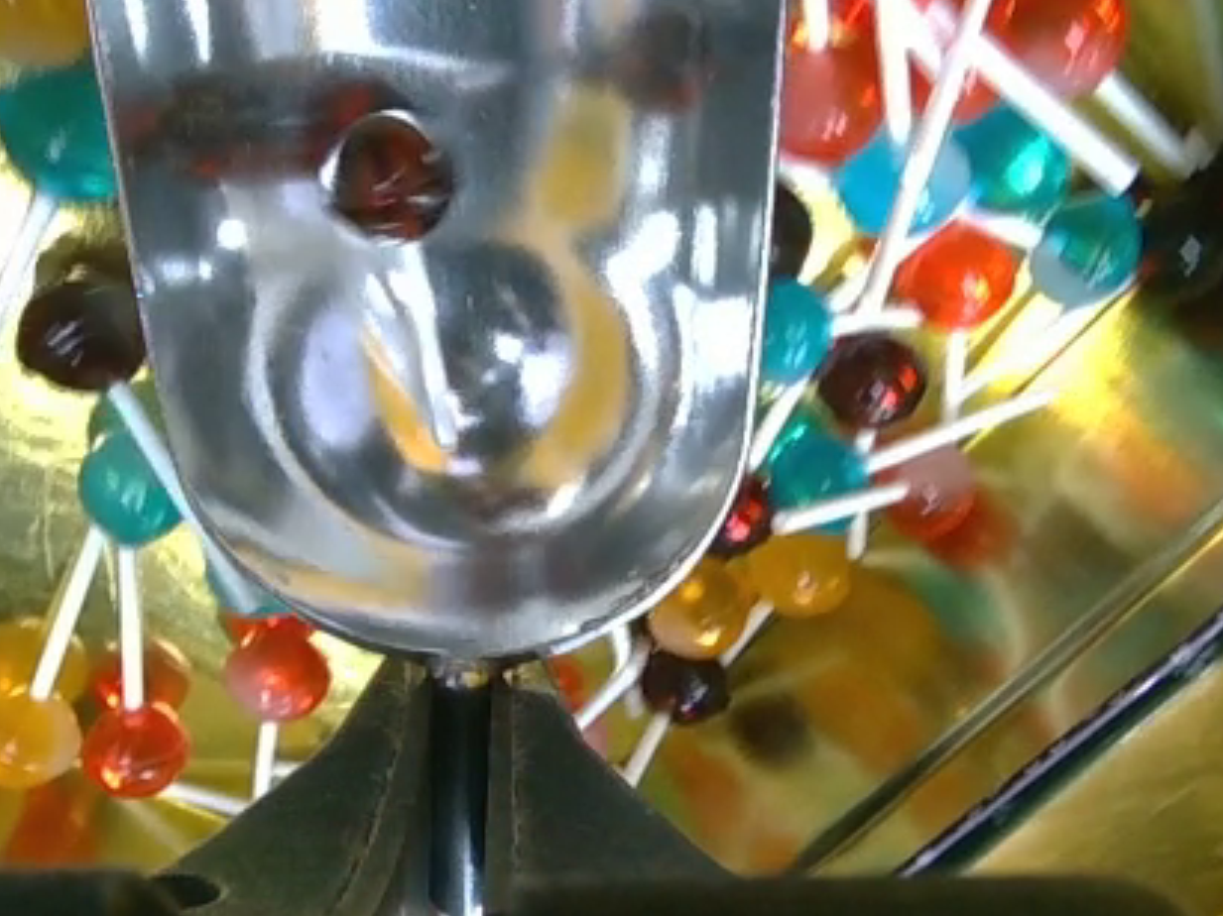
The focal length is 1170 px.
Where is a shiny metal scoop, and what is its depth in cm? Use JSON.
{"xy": [468, 435], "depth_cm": 12.1}
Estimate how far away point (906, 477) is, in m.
0.166
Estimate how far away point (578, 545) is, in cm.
12.5
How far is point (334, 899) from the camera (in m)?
0.071
